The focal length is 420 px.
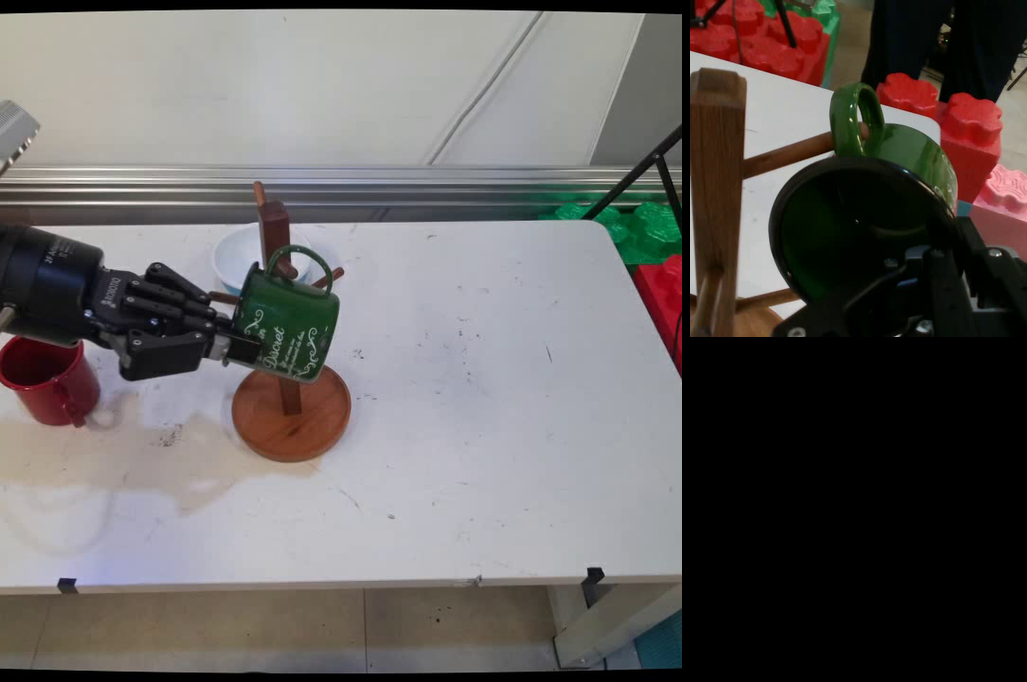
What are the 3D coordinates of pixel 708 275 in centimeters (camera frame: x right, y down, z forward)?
(-8.5, 6.0, 24.6)

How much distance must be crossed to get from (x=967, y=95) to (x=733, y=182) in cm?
78.5

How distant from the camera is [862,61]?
2.033 metres

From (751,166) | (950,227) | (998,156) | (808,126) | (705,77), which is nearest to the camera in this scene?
(950,227)

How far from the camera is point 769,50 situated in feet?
3.010

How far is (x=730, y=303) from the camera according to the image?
0.288 meters

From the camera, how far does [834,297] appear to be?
12.3 centimetres

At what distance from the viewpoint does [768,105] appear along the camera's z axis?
693mm

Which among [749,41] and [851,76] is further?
[851,76]

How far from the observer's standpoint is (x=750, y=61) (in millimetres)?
880

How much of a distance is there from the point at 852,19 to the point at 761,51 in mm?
1549

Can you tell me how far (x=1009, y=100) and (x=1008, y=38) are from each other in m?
1.161

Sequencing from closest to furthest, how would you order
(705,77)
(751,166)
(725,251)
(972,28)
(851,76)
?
(705,77) → (751,166) → (725,251) → (972,28) → (851,76)

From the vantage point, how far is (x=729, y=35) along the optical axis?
914 mm

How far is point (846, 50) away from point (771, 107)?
1.472 m

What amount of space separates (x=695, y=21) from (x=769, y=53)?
0.524 feet

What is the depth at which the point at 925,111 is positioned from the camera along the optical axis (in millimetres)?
877

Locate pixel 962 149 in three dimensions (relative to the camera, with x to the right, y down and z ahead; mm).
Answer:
(214, -40, 865)

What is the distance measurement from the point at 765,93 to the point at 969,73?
630mm

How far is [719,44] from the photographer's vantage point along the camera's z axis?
0.889m

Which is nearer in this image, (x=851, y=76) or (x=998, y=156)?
(x=998, y=156)

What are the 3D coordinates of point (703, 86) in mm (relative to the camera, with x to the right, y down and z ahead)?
(-63, -33, 177)
